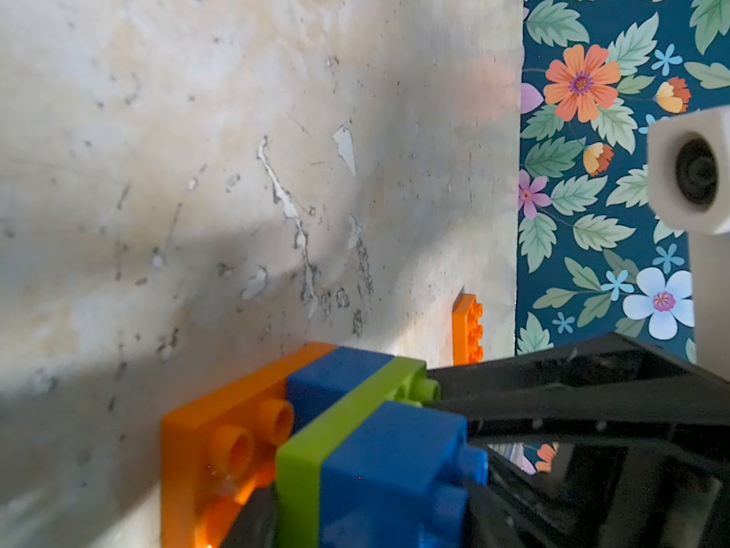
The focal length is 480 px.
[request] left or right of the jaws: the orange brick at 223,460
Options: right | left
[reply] left
